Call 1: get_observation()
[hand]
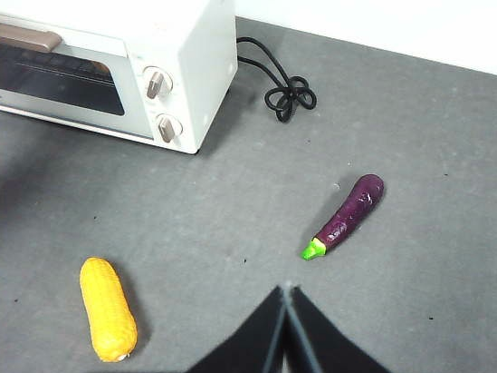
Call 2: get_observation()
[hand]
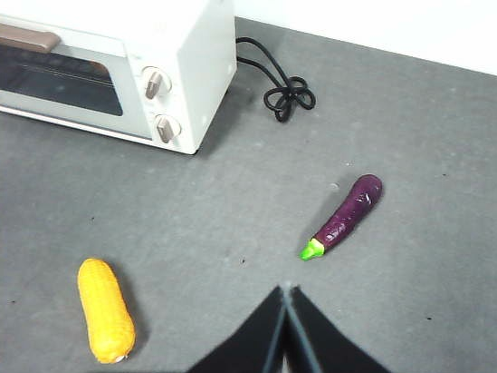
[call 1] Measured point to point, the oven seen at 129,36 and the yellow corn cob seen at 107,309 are 303 millimeters apart.
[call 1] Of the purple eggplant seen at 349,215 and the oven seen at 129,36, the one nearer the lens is the oven.
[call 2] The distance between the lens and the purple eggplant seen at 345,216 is 547 millimeters.
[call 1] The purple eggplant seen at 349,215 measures 33 millimeters across.
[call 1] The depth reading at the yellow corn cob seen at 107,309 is 454 millimeters.
